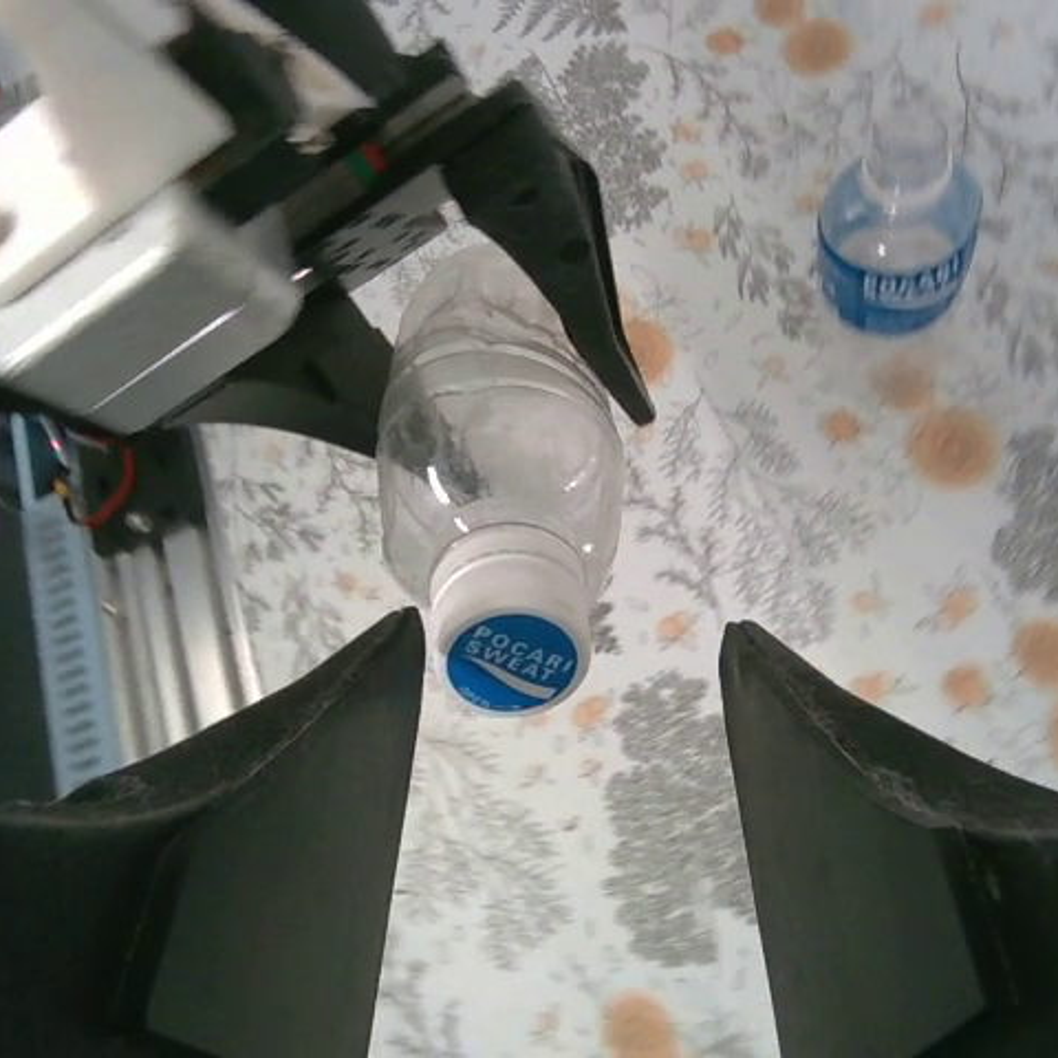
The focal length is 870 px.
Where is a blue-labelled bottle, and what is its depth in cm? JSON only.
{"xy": [898, 219], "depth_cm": 32.3}
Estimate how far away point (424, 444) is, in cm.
19.2
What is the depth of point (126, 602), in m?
0.504
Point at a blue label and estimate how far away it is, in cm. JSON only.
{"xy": [512, 662], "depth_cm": 16.1}
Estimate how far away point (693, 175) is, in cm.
50.3
